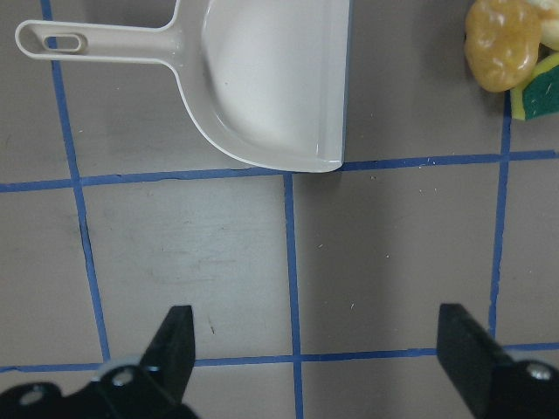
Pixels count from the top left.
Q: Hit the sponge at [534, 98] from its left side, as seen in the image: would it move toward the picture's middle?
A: No.
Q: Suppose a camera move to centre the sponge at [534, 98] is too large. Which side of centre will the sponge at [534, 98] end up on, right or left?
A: Left.
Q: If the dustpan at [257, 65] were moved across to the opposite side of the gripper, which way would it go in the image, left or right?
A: Right.
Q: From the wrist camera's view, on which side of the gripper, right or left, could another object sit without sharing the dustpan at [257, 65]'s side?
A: Right.
